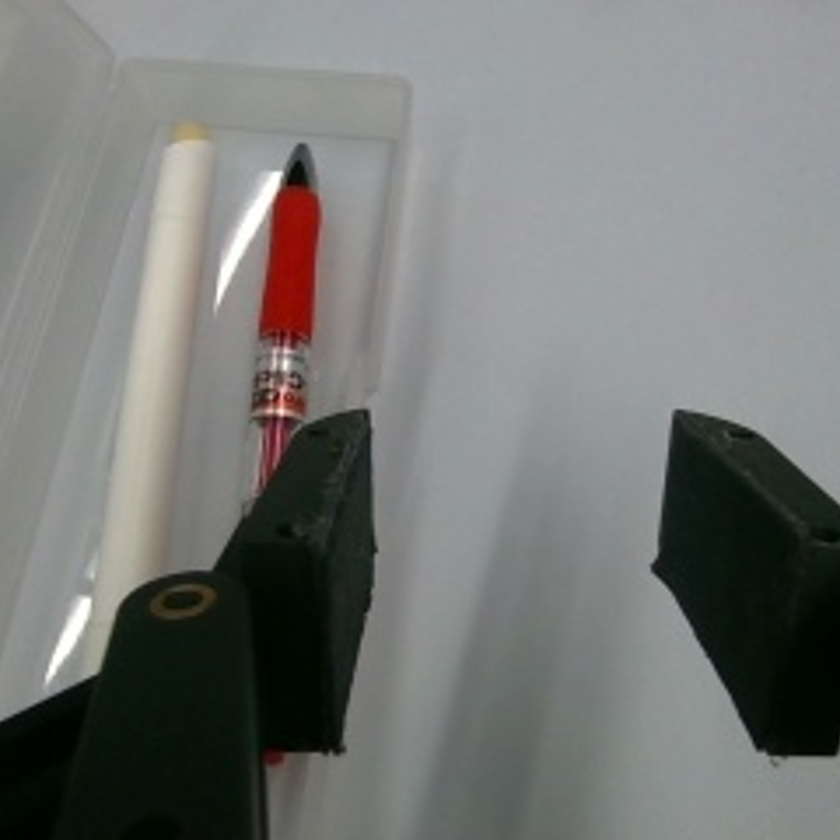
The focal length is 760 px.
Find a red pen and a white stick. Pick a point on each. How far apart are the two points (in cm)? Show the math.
Red pen: pixel (288, 316), depth ≈ 16.7 cm
White stick: pixel (148, 428), depth ≈ 15.5 cm
Difference in the image plane ≈ 3.6 cm
Depth difference = 16.7 - 15.5 = 1.2 cm
Distance = √(difference in the image plane² + depth difference²) = √(3.6² + 1.2²) = 3.8 cm
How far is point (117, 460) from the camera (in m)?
0.154
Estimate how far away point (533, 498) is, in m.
0.164
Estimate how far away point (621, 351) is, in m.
0.177
